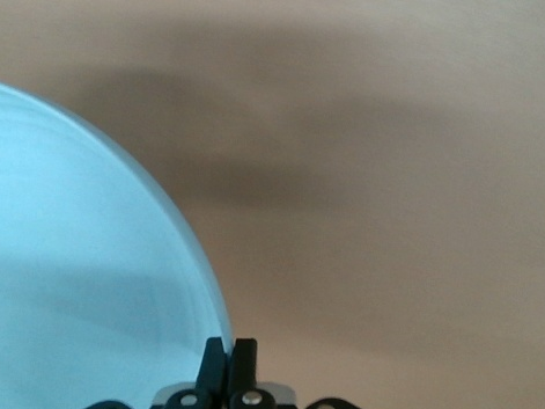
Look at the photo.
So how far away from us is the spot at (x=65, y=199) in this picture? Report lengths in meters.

Roughly 0.18 meters.

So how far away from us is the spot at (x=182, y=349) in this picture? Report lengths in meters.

Roughly 0.19 meters.

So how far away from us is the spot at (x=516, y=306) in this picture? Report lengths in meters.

Roughly 0.35 meters.

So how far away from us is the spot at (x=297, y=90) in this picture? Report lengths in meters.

Roughly 0.32 meters.

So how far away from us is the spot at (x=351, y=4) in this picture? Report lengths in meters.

Roughly 0.29 meters.

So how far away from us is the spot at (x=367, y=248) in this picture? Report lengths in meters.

Roughly 0.35 meters.

